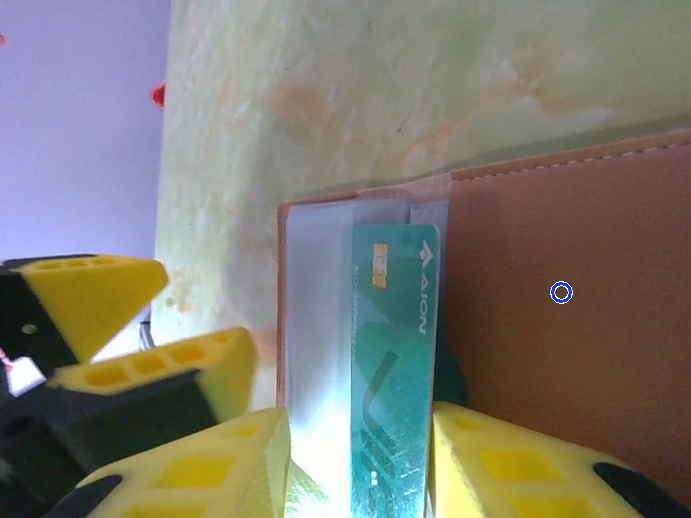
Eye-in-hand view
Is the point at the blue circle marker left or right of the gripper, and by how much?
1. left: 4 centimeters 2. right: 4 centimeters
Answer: 2
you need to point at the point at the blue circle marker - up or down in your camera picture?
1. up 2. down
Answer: 1
